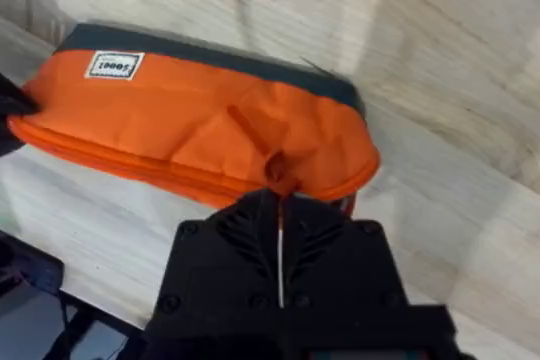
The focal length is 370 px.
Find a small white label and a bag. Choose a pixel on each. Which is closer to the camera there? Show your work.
Small white label: at (114, 64), depth ≈ 22.9 cm
Bag: at (216, 124), depth ≈ 20.6 cm
Depths: 20.6 < 22.9
Answer: bag
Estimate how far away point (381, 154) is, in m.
0.271
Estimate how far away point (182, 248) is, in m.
0.135
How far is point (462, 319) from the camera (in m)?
0.349
